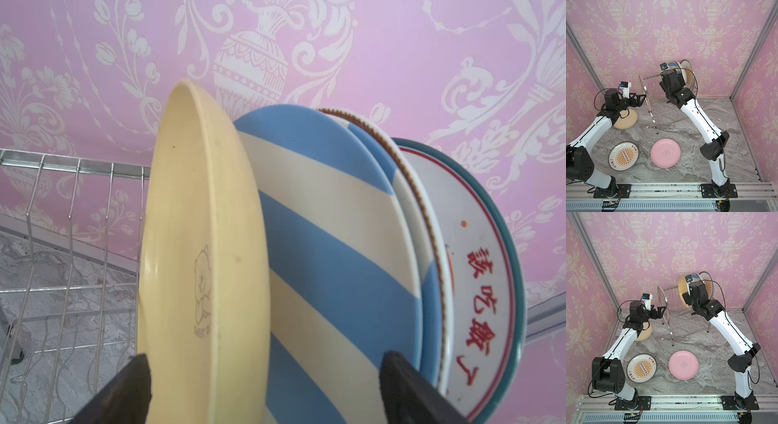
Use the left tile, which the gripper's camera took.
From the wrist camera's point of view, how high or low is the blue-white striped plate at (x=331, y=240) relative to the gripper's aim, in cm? up by 1.1 cm
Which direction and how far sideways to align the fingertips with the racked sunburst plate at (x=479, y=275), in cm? right by 12.0 cm
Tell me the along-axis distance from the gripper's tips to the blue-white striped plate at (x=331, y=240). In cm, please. about 5.5 cm
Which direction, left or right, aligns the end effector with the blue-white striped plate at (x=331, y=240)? right
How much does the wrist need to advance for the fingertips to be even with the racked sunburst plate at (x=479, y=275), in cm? about 6.0 cm
